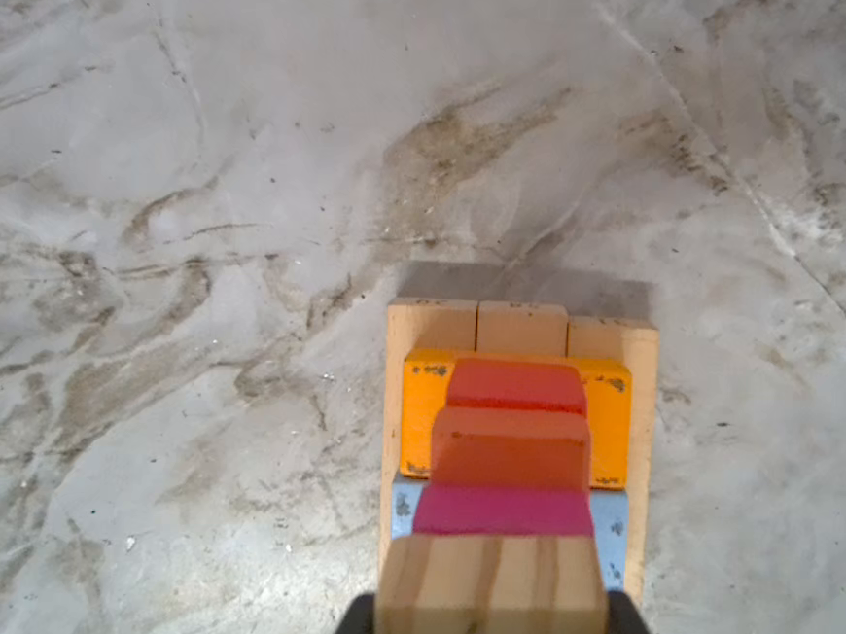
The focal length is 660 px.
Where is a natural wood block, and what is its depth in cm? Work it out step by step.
Position in the image: (520, 330)
Edge pixels: (477, 326), (567, 332)
Span in pixels = √((567 − 477)² + (332 − 326)²) = 90 px
Actual span ≈ 2.4 cm
Depth = focal length × actual span / span in pixels = 660 × 2.4 / 90 = 17.6 cm
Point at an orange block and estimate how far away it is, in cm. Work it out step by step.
Position in the image: (495, 447)
Edge pixels: (432, 445), (588, 451)
Span in pixels = √((588 − 432)² + (451 − 445)²) = 156 px
Actual span ≈ 2.8 cm
Depth = focal length × actual span / span in pixels = 660 × 2.8 / 156 = 11.8 cm
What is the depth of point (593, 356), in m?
0.177
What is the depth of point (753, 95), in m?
0.186
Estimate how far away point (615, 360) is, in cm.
17.7
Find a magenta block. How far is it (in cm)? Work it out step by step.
Position in the image: (456, 509)
Edge pixels: (418, 507), (590, 515)
Span in pixels = √((590 − 418)² + (515 − 507)²) = 172 px
Actual span ≈ 2.8 cm
Depth = focal length × actual span / span in pixels = 660 × 2.8 / 172 = 10.7 cm
